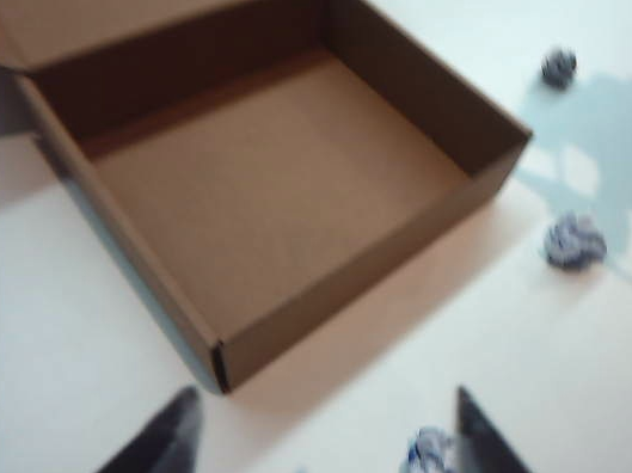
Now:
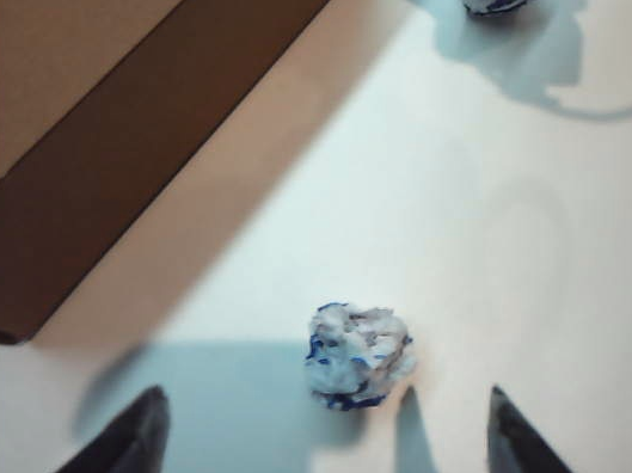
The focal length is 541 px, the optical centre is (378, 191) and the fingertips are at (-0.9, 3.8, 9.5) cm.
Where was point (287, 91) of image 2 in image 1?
[416, 280]
